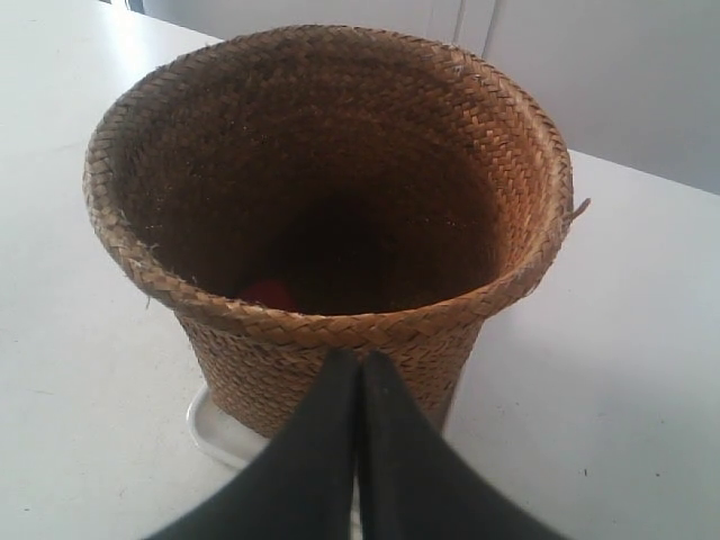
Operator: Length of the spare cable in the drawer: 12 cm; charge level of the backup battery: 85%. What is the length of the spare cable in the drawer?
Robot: The spare cable in the drawer is 12 cm long.
Operator: The straw basket at x=325, y=190 — depth? Round it.
Robot: 49 centimeters
Operator: please estimate depth for pixel x=196, y=505
Round it.
Robot: 39 centimeters
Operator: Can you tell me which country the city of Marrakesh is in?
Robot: Morocco
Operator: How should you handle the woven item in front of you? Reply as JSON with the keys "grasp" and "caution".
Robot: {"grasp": "pinch the braided rim between the fingers", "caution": "grip gently and keep it upright so that nothing inside falls out"}
Operator: What depth does the camera see pixel x=72, y=285 at? Round it.
Robot: 52 centimeters
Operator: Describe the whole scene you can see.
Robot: A brown woven container with a wide braided rim stands on a pale surface, with something red partly visible in its shadowy interior. Part of a white object shows beneath it, and dark gripper fingers reach in from the bottom of the view.
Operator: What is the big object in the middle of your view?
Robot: A brown woven basket
Operator: Depth estimate for pixel x=604, y=466, please. Round it.
Robot: 43 centimeters
